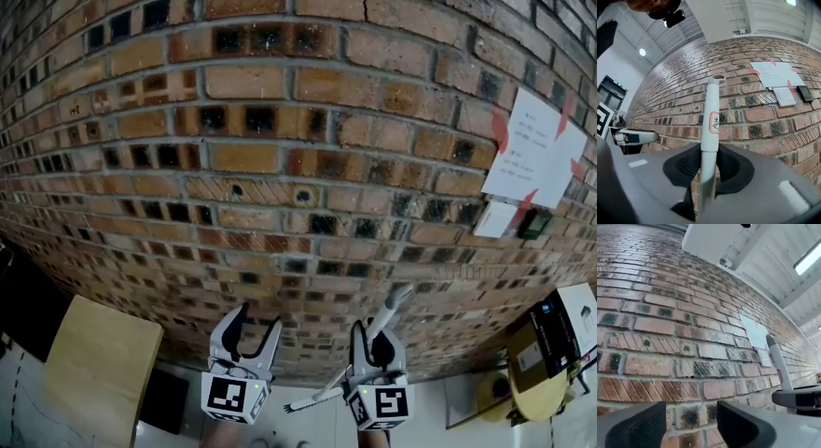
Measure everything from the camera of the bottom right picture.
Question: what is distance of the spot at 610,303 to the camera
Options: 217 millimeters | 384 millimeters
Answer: 217 millimeters

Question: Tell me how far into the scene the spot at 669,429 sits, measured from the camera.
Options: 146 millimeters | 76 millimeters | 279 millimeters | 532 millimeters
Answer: 146 millimeters

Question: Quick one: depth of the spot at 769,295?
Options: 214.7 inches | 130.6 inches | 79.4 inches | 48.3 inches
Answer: 79.4 inches

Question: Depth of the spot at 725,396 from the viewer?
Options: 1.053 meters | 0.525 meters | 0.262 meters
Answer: 0.262 meters

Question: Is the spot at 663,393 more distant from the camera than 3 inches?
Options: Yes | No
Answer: Yes

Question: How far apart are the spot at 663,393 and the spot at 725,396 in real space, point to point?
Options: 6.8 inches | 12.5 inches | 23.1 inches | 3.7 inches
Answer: 6.8 inches

